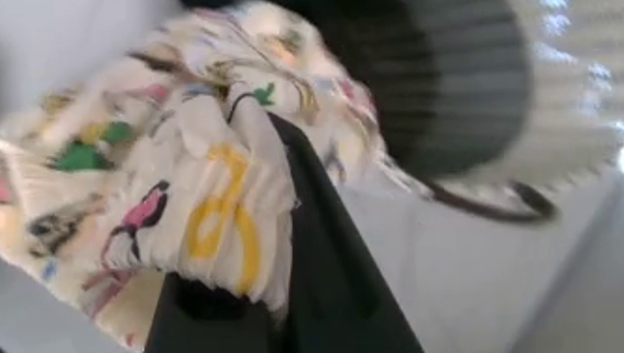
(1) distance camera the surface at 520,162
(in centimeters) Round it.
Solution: Roughly 82 centimeters
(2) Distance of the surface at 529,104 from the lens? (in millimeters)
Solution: Roughly 895 millimeters
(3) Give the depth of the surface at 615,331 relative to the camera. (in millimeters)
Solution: Roughly 1280 millimeters
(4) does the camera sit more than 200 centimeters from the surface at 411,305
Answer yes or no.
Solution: No
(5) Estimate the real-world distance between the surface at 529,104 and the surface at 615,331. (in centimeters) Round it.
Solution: Roughly 61 centimeters
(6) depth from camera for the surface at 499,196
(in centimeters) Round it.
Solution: Roughly 64 centimeters
